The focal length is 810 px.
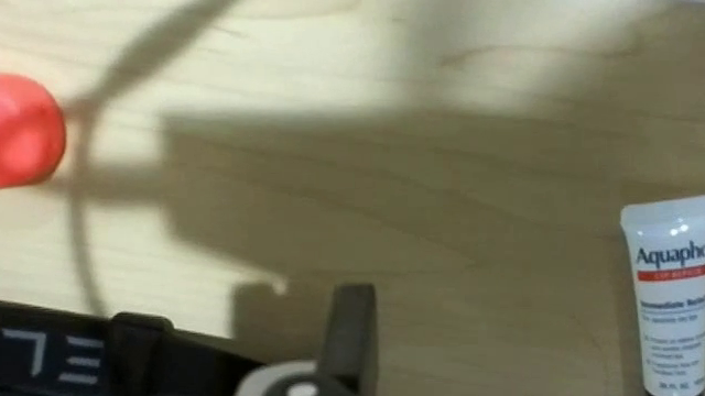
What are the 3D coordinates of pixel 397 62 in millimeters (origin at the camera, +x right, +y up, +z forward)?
(14, 40, 242)

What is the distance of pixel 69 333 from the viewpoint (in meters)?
0.271

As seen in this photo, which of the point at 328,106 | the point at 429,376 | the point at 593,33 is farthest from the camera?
the point at 429,376

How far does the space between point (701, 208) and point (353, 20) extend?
116 millimetres

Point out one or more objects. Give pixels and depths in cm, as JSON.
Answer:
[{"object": "black belt", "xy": [1, 349], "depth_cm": 27.4}, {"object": "small tube", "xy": [672, 321], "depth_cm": 23.3}]

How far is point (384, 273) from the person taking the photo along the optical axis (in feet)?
0.869

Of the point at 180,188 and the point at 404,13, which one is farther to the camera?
the point at 180,188

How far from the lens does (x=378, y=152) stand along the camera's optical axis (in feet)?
0.827

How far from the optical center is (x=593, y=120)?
0.773 feet

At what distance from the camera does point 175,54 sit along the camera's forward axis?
25.5 cm

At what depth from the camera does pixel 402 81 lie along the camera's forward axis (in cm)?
24.3

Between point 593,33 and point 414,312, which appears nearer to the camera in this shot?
point 593,33

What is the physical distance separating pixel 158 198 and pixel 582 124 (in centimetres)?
13.7

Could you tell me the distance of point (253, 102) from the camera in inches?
10.03

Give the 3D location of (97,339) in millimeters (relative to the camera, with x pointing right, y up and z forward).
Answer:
(-82, -46, 271)

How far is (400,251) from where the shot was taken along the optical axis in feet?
0.857

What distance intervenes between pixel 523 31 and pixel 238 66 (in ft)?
0.283

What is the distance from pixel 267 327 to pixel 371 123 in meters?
0.081
